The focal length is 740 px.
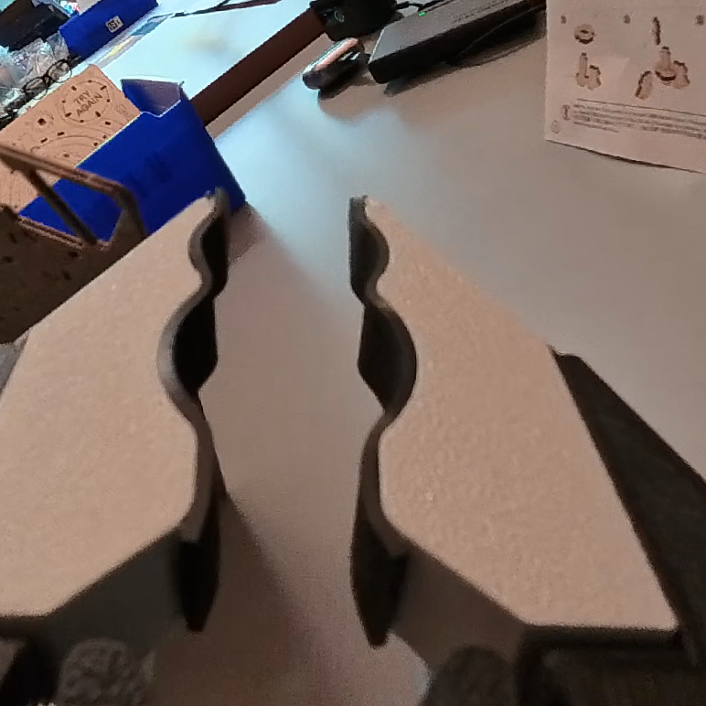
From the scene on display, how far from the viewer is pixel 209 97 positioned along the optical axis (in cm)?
77.8

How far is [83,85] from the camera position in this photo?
25.12 inches

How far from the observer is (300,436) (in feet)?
1.067

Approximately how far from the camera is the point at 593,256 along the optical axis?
310mm

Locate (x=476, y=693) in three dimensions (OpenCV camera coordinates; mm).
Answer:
(9, 26, 62)

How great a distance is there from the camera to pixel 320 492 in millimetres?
296

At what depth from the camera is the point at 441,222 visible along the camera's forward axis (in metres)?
0.387

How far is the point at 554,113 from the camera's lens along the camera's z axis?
0.378 meters

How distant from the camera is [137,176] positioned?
496 millimetres

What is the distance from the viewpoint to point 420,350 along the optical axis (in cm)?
9.6
